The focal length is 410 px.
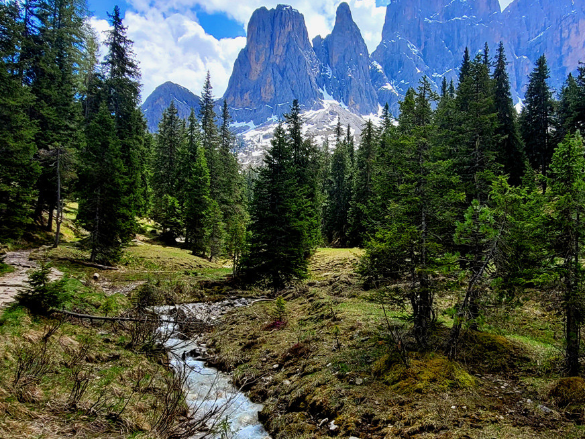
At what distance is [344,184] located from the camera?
183ft

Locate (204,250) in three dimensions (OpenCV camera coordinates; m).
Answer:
(-7.97, 3.41, 44.73)

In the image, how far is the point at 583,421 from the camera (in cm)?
687

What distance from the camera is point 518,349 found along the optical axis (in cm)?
1151

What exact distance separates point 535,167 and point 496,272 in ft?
103

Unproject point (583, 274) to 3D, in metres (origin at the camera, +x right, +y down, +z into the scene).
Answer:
(7.19, 1.35, 8.71)

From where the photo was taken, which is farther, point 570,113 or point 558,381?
point 570,113

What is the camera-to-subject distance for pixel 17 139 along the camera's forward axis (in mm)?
24997

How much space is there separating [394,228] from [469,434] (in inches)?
232

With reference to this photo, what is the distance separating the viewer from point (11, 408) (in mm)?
7147

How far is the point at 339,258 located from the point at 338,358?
26.7 m

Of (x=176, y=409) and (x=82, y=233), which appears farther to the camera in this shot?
(x=82, y=233)

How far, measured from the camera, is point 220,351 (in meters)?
15.7

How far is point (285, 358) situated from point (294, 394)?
271 centimetres

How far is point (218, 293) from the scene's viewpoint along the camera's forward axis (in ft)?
84.6

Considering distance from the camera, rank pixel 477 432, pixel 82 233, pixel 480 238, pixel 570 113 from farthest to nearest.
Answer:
pixel 82 233 → pixel 570 113 → pixel 480 238 → pixel 477 432

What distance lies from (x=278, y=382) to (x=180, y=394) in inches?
167

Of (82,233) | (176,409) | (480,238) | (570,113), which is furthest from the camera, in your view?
(82,233)

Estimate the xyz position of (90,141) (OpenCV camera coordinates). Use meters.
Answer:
(-13.01, -5.14, 32.26)

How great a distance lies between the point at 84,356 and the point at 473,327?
10.8 meters

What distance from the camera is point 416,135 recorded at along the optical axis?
11.8 m

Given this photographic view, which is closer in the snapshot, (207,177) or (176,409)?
(176,409)

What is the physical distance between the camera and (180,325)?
14.6m
